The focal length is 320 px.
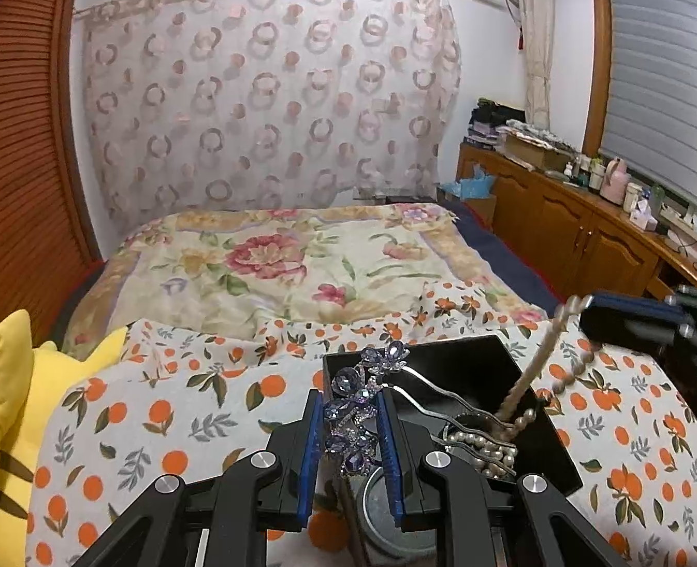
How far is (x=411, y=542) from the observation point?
0.14 meters

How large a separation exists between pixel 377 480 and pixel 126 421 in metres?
0.20

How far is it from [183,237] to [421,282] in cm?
81.5

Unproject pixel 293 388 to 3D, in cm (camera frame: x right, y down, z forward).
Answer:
(-4.3, 8.1, 23.6)

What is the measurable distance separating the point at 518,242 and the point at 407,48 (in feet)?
4.41

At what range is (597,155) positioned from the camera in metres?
1.36

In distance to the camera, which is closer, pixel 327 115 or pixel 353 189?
pixel 327 115

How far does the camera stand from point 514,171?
1568 millimetres

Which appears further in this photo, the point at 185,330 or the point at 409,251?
the point at 409,251

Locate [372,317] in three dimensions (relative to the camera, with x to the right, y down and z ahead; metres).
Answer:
(0.055, 0.078, 0.729)

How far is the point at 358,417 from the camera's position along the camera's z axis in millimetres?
118

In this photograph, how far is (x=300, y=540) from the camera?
0.14 metres

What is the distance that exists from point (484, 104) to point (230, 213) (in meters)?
1.74

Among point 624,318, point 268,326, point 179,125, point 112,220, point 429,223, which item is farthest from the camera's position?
point 112,220

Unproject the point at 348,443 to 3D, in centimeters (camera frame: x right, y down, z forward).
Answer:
(0.0, 6.2, 11.3)

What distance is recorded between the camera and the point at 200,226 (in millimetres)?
1104

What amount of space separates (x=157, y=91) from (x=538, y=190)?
214.5 centimetres

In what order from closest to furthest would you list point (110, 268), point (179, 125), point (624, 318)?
point (624, 318), point (110, 268), point (179, 125)

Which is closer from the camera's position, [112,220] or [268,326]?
[268,326]

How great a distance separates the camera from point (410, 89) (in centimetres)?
169.9

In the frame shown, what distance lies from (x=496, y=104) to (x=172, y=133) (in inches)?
77.55

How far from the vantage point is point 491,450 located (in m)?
0.16

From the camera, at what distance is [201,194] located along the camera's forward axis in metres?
1.75
